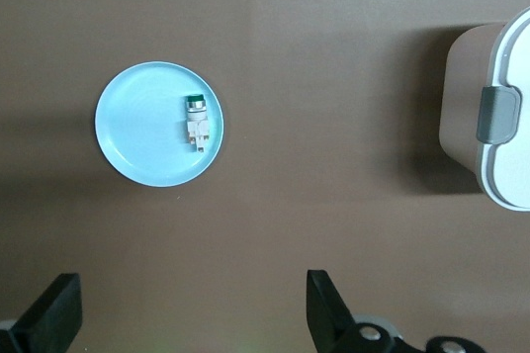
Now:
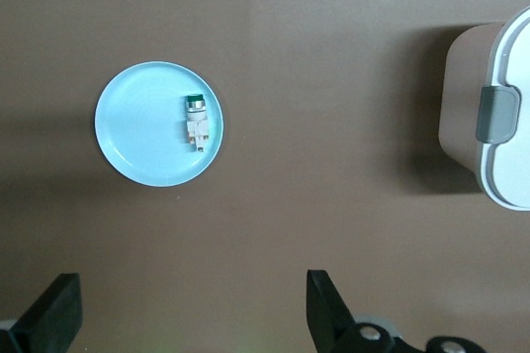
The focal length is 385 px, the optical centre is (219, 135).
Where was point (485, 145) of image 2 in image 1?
[485, 146]
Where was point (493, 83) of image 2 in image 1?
[494, 84]
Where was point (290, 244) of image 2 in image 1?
[290, 245]
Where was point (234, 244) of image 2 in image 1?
[234, 245]
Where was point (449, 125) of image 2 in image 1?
[449, 125]
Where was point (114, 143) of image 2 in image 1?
[114, 143]
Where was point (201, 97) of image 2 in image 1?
[201, 97]
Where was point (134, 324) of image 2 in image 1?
[134, 325]
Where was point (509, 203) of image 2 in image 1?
[510, 203]
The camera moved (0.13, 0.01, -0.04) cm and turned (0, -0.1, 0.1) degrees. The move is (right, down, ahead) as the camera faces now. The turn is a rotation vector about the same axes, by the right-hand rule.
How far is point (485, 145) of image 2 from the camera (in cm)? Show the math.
Same point in image 1: (485, 146)
Lens distortion: small
Without the rotation = (485, 146) rotated by (0, 0.1, -0.1) degrees = (486, 146)
Parallax in x = 486 - 485 = 1 px, too small to triangulate
Estimated depth ≈ 43.3 cm
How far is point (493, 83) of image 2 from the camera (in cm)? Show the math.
Same point in image 1: (494, 84)
Lens distortion: small
Without the rotation = (494, 84) rotated by (0, 0.1, -0.1) degrees = (495, 83)
Parallax in x = 495 - 493 = 2 px, too small to triangulate
Estimated depth ≈ 41.7 cm
